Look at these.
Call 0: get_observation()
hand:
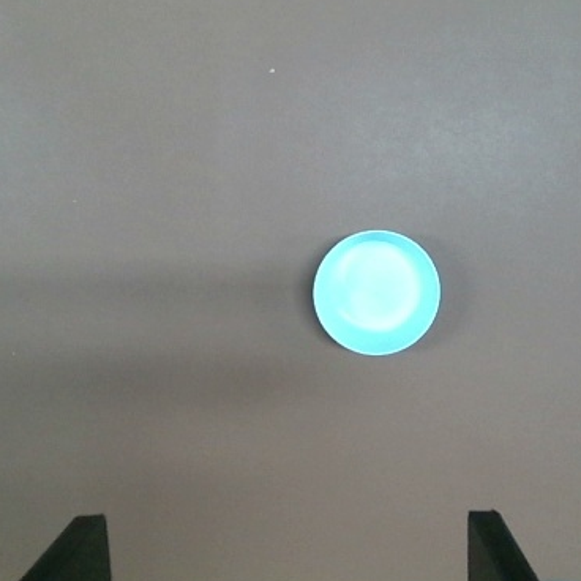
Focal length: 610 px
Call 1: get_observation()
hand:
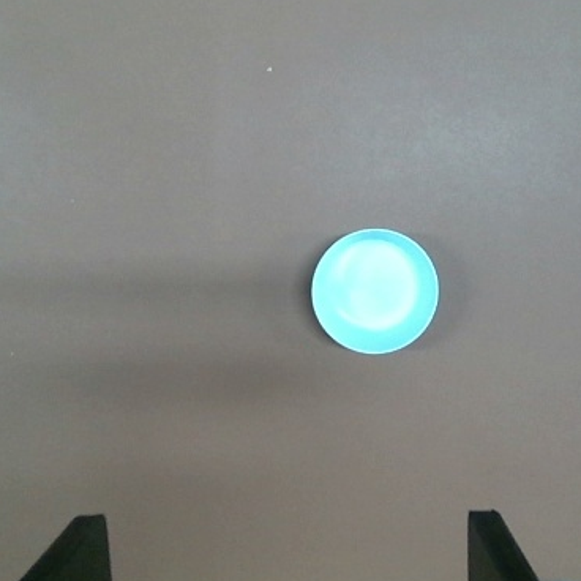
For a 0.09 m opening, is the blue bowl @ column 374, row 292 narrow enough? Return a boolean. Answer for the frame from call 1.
false
